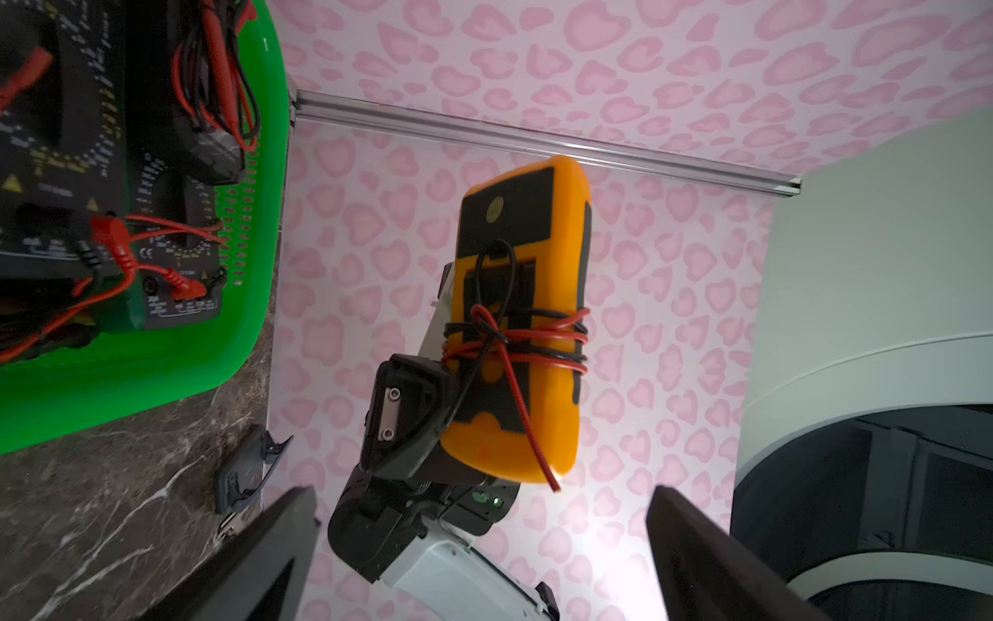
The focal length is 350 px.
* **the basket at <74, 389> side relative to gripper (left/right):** Left.
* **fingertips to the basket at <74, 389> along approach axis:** 6cm.
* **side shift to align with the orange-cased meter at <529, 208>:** Right by 2cm.
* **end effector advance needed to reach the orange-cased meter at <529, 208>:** 10cm.
